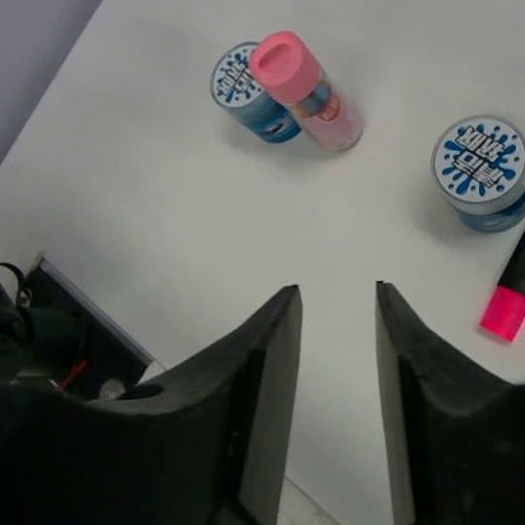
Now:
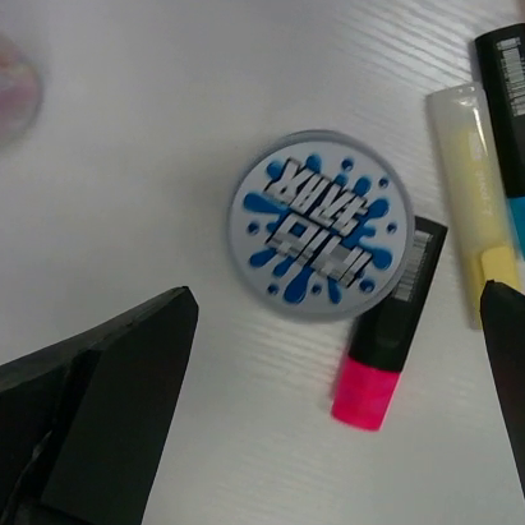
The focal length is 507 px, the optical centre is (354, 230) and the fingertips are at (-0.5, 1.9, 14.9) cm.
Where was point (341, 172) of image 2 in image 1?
[493, 132]
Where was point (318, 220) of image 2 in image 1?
[479, 154]
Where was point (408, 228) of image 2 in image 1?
out of view
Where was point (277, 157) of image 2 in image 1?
[463, 125]
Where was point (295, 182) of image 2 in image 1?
[470, 136]
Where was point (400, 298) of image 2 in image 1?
out of view
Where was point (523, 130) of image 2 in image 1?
out of view
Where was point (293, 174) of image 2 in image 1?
[469, 132]
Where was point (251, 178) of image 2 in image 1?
[449, 134]
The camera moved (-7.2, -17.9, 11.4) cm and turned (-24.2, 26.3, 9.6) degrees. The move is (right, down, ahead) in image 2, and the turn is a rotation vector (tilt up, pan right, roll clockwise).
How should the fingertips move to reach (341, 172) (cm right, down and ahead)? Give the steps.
In image 1: (493, 132)
Lens distortion: small
Without the rotation = (493, 132) rotated by (24.2, -26.3, -9.6) degrees = (214, -133)
Disparity in y = -133 - 172 = -305 px
Pixels from centre = -133 - 230 = -363 px
Depth = (focal length * move down - pixels from centre * move ahead) / disparity = (507 * (-17.9) - (-363) * 11.4) / (-305) = (-9075.3 - (-4138.2)) / (-305) = -4937.1 / (-305) = 16.2 cm
Right of the camera = (x - centre x) * depth / focal length = (341 - 354) * 16.2 / 507 = -0.4 cm
Down from the camera = (y - centre y) * depth / focal length = (172 - 230) * 16.2 / 507 = -1.9 cm
From the fingertips = (right, down, depth) - fingertips = (-0.4, -1.9, 16.2) - (-0.5, 1.9, 14.9) = (0.1, -3.8, 1.3) cm
Between the fingers? no
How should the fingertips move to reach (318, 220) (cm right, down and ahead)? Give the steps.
In image 1: (479, 154)
Lens distortion: small
Without the rotation = (479, 154) rotated by (24.2, -26.3, -9.6) degrees = (202, -102)
Disparity in y = -102 - 220 = -322 px
Pixels from centre = -102 - 230 = -332 px
Depth = (focal length * move down - pixels from centre * move ahead) / disparity = (507 * (-17.9) - (-332) * 11.4) / (-322) = (-9075.3 - (-3784.8)) / (-322) = -5290.5 / (-322) = 16.4 cm
Right of the camera = (x - centre x) * depth / focal length = (318 - 354) * 16.4 / 507 = -1.2 cm
Down from the camera = (y - centre y) * depth / focal length = (220 - 230) * 16.4 / 507 = -0.3 cm
From the fingertips = (right, down, depth) - fingertips = (-1.2, -0.3, 16.4) - (-0.5, 1.9, 14.9) = (-0.7, -2.2, 1.5) cm
Between the fingers? no
